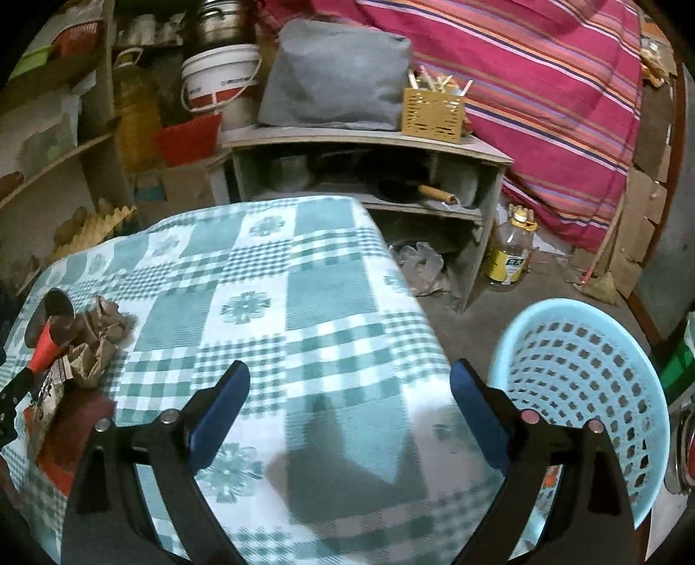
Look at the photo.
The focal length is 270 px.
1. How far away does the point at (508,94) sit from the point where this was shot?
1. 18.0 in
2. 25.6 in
2
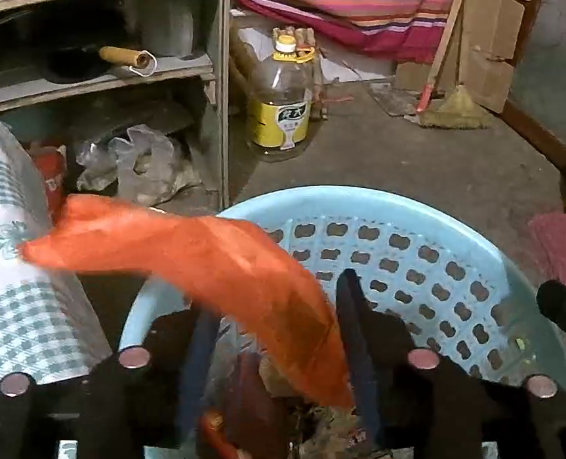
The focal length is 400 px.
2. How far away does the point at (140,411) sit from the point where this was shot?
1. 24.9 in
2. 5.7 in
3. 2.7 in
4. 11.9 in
3
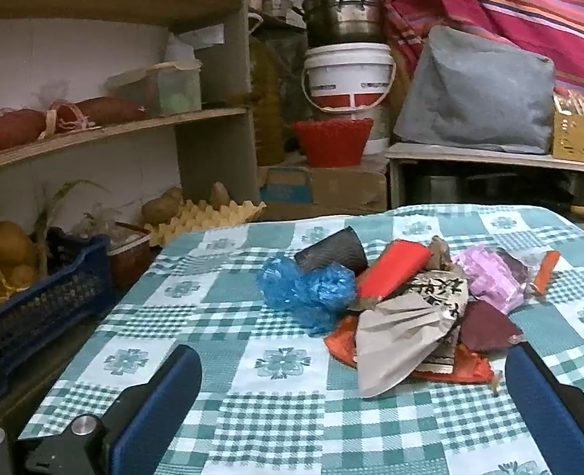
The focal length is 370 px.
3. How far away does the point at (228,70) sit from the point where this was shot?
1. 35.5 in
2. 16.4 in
1
